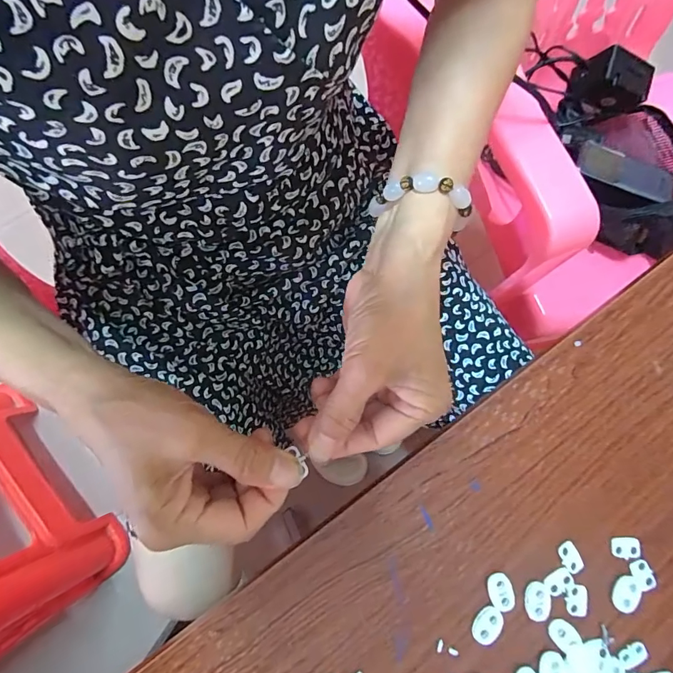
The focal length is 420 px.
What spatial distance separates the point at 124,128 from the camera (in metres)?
0.188

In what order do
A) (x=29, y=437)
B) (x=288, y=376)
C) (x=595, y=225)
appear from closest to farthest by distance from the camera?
(x=595, y=225), (x=288, y=376), (x=29, y=437)

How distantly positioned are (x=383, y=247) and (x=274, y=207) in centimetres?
14.3

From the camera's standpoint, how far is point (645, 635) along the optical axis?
282 mm

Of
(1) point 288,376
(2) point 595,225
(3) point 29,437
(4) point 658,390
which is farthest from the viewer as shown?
(3) point 29,437

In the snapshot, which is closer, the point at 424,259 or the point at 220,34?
the point at 220,34

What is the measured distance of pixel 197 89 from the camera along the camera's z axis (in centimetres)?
18.9

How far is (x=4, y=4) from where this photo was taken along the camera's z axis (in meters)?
0.152

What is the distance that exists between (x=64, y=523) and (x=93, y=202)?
638 mm

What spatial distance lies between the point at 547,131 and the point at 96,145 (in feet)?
1.227

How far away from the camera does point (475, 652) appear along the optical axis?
0.273 metres

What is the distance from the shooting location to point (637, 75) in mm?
549

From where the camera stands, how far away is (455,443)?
0.976 feet

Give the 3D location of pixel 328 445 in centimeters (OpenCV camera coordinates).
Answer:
(-0.4, 6.1, 23.6)

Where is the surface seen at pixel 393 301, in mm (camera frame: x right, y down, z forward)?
(29, -18, 214)

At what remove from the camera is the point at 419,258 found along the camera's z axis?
0.725 feet

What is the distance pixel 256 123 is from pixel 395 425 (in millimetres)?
178

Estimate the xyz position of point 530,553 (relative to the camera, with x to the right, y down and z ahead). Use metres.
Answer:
(0.130, 0.146, 0.285)

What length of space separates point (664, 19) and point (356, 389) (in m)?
0.696

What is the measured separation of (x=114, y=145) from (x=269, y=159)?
89mm

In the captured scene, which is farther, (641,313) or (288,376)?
(288,376)

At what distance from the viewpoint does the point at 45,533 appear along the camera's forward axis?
63.3 centimetres
